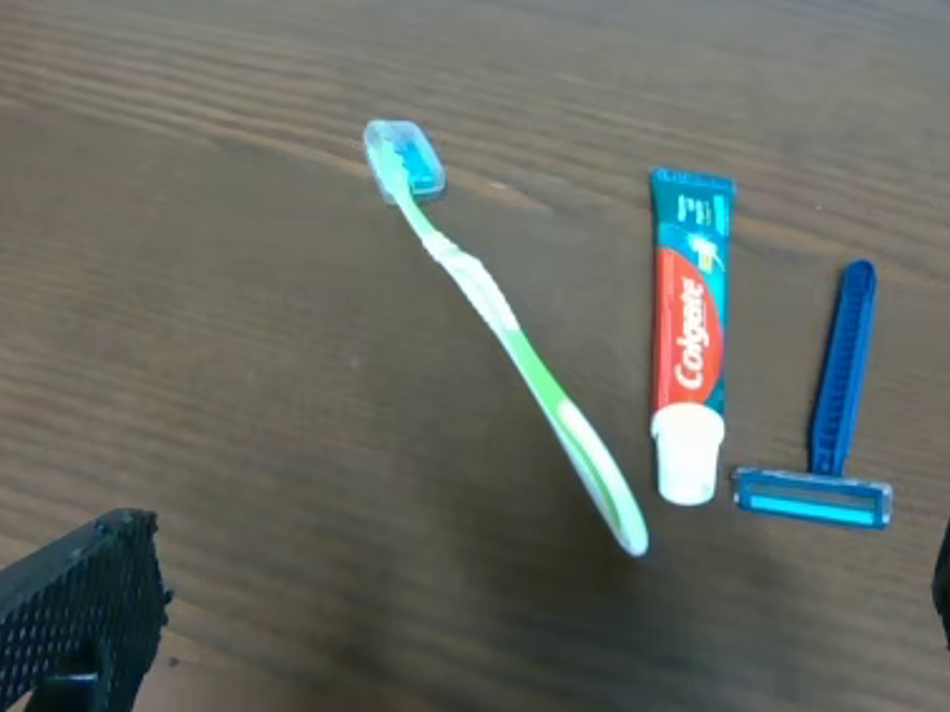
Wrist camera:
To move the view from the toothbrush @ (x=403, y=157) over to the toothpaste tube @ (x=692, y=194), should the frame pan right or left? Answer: right
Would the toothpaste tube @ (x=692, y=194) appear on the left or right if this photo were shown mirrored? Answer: left
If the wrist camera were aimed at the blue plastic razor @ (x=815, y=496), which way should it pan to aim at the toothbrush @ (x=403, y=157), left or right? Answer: left
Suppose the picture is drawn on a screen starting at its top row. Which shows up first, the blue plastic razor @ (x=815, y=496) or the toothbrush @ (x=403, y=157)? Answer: the toothbrush
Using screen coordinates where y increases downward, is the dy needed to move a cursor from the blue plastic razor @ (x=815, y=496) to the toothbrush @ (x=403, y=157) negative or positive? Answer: negative
